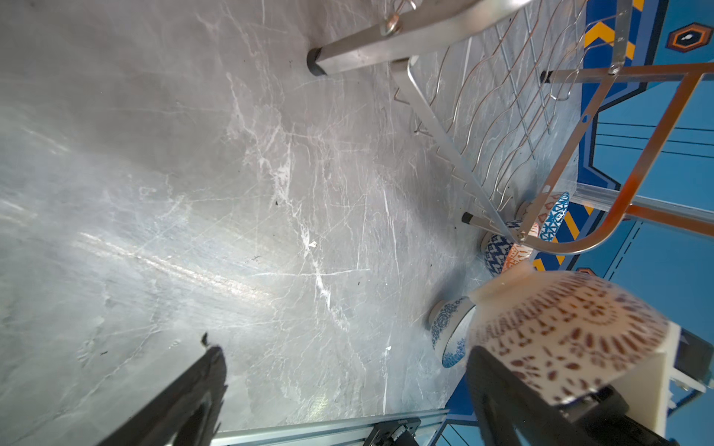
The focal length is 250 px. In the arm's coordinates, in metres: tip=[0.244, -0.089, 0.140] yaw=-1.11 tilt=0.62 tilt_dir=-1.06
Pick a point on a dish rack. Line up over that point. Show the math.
Dish rack: at (492, 76)
Going straight down, the gripper lands at: (245, 227)
Error right in the image ≈ 0.309 m
Error up in the image ≈ 0.103 m
Image right, in the arm's axes = (cos(yaw), sin(yaw)) = (cos(-1.11), sin(-1.11)) = (0.445, -0.896)
Image up, in the arm's axes = (-sin(yaw), cos(yaw)) = (0.896, 0.445)
Move = error right * image right + error up * image up = 0.309 * (0.445, -0.896) + 0.103 * (0.896, 0.445) = (0.230, -0.231) m
Target = tip + move = (0.244, -0.089) + (0.230, -0.231) = (0.474, -0.320) m
Length of the move = sqrt(0.230^2 + (-0.231)^2) = 0.326 m
Already lined up (within 0.02 m)? 0.326 >= 0.02, so no
